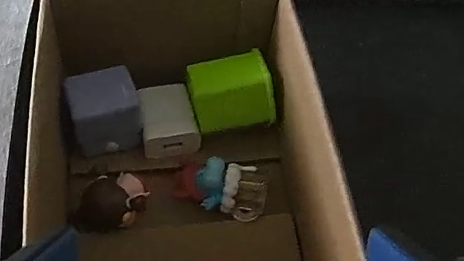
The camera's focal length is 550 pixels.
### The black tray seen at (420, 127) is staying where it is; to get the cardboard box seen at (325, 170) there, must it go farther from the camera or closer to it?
farther

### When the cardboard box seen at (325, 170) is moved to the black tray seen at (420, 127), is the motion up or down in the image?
up

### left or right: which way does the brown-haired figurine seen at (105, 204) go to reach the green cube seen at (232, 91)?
right

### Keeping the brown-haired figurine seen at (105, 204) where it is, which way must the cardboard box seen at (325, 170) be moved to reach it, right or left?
left

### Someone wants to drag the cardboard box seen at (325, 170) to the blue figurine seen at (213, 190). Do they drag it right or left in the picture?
left

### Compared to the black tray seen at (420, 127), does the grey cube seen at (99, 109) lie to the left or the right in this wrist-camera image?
left

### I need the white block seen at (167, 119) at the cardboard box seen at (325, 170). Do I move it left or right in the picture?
right

